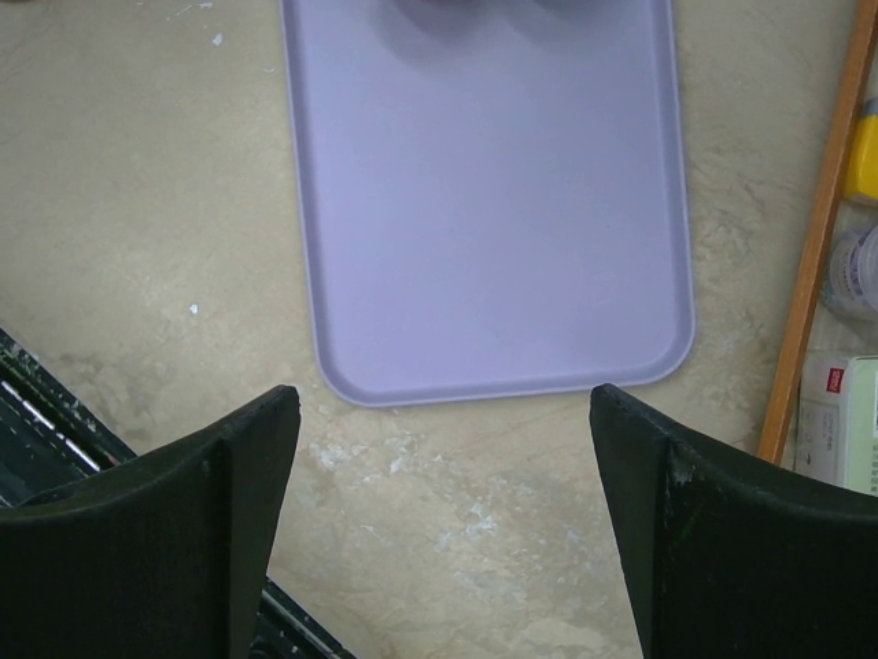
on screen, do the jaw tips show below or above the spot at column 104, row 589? above
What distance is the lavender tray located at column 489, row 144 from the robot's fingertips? around 213 mm
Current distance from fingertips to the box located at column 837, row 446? around 233 mm
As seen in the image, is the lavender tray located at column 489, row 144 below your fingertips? no
